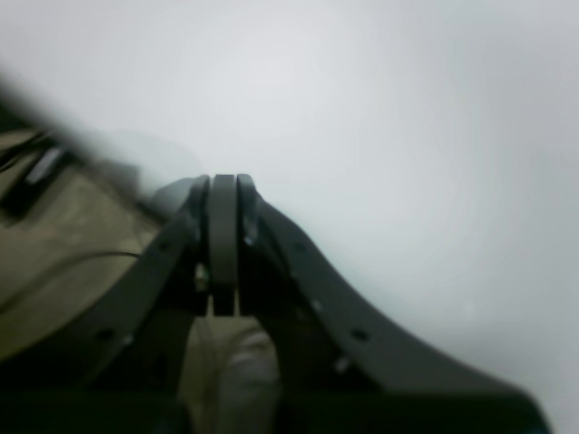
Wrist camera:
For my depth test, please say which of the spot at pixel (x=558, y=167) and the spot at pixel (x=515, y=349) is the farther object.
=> spot at pixel (x=515, y=349)
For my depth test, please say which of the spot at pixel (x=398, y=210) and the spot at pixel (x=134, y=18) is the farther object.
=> spot at pixel (x=398, y=210)
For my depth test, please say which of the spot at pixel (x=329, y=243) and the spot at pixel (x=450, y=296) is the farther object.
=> spot at pixel (x=450, y=296)
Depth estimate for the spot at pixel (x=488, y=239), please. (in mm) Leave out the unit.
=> 174
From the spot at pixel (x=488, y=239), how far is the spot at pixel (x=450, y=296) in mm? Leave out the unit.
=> 34
